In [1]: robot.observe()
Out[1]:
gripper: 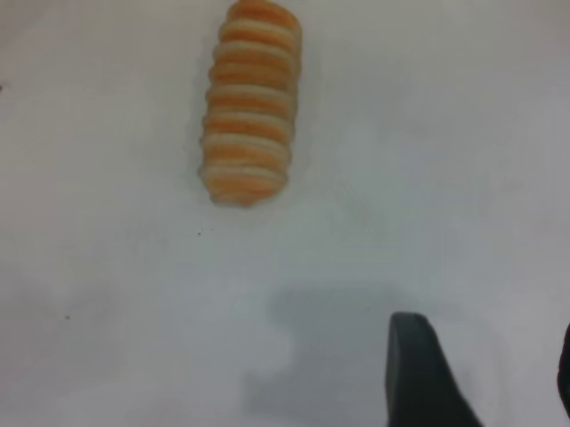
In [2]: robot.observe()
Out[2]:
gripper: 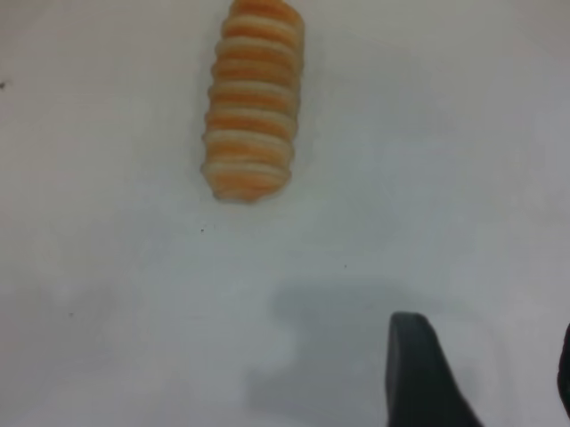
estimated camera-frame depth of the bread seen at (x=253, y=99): 36.2 centimetres
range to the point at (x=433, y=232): 39.7 centimetres
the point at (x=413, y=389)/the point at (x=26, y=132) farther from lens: the point at (x=26, y=132)
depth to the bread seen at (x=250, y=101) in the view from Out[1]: 36.3 centimetres
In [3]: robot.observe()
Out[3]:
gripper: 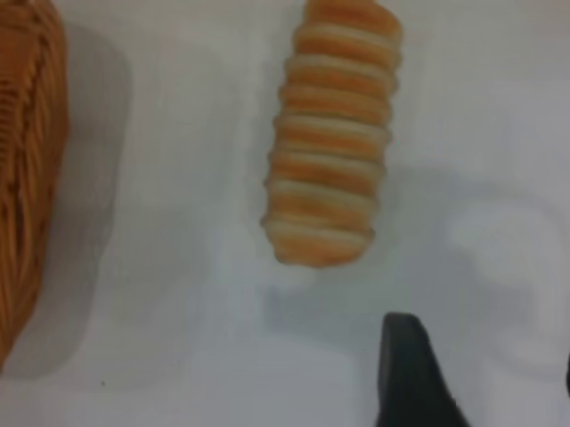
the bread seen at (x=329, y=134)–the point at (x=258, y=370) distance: 14.2 centimetres
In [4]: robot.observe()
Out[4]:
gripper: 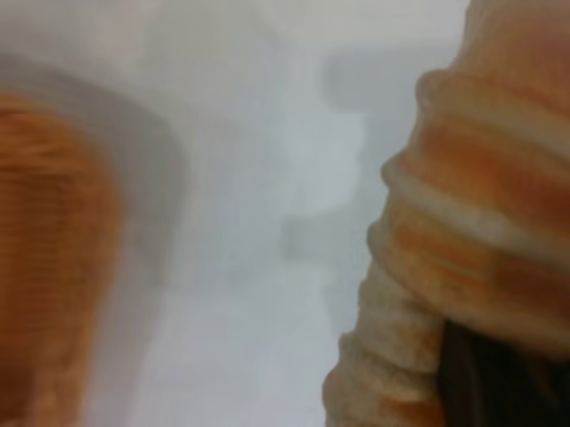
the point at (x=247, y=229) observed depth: 27.8 centimetres
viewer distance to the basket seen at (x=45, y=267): 28.0 centimetres
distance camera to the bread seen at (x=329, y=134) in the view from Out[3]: 27.7 centimetres
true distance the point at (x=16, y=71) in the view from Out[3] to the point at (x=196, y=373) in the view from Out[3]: 18.5 centimetres
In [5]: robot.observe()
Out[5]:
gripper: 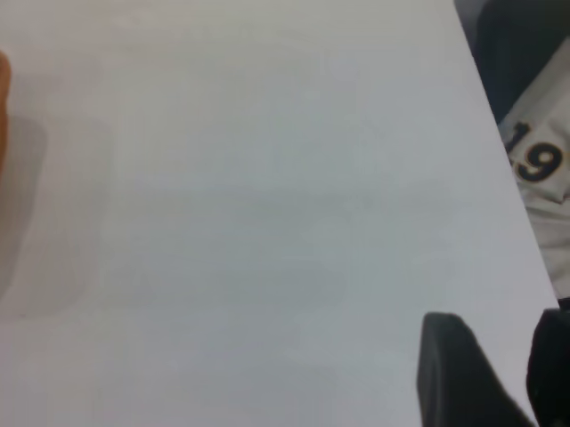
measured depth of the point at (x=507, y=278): 47.6 centimetres
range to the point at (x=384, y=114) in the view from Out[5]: 56.1 centimetres
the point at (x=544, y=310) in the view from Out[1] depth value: 39.5 centimetres
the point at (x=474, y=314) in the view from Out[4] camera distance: 9.1 centimetres
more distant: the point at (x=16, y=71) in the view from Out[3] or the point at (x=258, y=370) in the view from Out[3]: the point at (x=258, y=370) in the view from Out[3]
